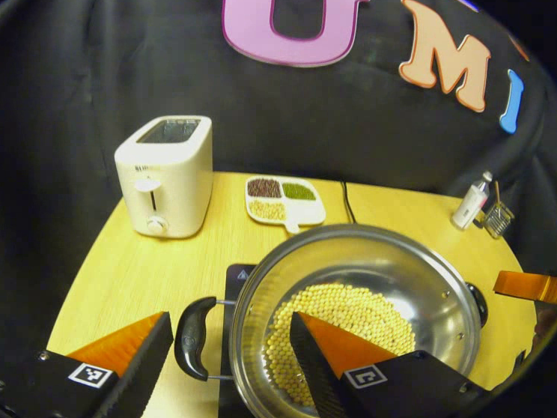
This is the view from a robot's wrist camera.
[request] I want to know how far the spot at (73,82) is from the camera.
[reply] 28 cm
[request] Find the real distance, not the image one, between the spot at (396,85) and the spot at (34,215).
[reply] 86 cm
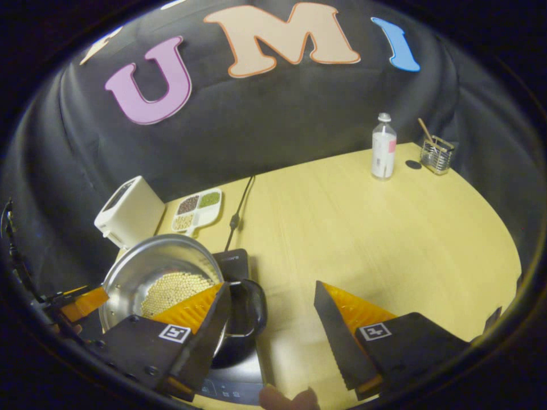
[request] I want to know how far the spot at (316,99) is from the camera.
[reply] 41 cm
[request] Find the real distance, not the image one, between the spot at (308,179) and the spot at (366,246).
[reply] 28 cm
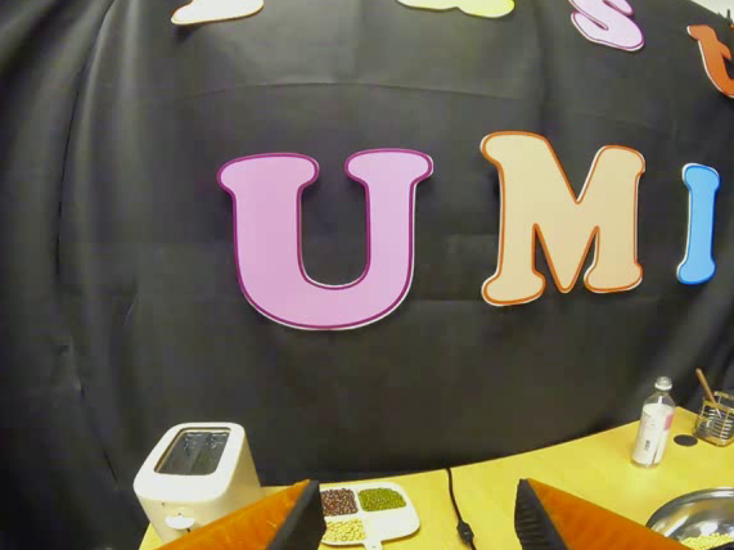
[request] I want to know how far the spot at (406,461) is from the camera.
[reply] 64 cm
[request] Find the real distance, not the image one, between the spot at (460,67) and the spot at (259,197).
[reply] 38 cm
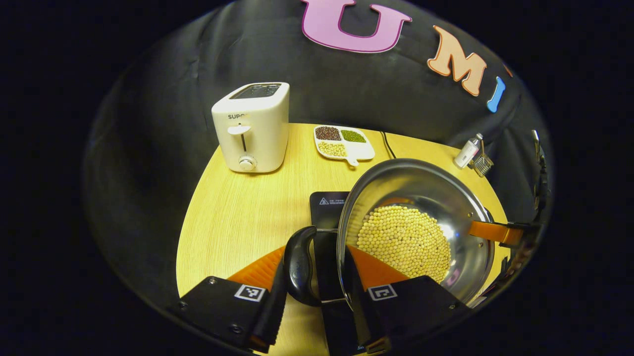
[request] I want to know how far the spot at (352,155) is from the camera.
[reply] 36 cm
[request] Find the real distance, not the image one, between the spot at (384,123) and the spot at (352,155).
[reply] 26 cm
